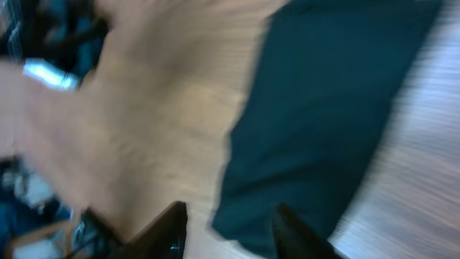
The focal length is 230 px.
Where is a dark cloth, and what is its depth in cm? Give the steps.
Pixel: (342, 45)
Edges: (253, 84), (378, 140)
Span in the image = sqrt((378 - 253)^2 + (140 - 84)^2) = 137 px
Real span ≈ 15.0 cm
Depth = focal length * real span / span in the image = 230 * 15.0 / 137 = 25.2 cm
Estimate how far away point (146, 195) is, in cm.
43.8
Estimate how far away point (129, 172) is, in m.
0.460
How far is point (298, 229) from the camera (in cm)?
6.8
